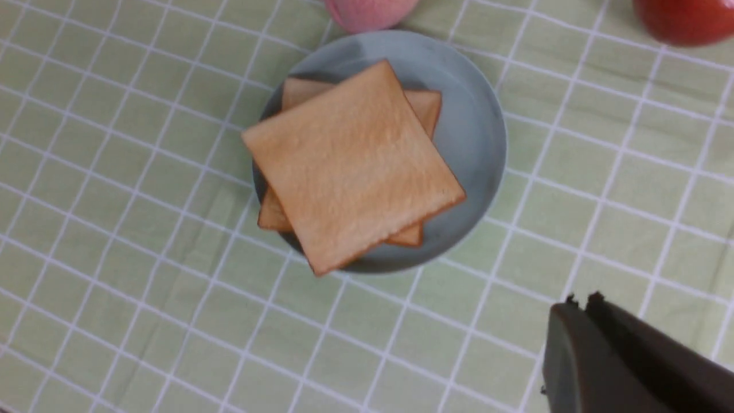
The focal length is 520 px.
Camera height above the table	369 millimeters
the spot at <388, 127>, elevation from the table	38 millimeters
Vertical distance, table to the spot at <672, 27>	39 millimeters
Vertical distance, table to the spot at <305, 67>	17 millimeters
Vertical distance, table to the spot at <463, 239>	20 millimeters
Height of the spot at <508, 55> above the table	0 millimeters
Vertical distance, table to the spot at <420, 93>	21 millimeters
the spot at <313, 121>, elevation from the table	43 millimeters
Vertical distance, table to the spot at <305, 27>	0 millimeters
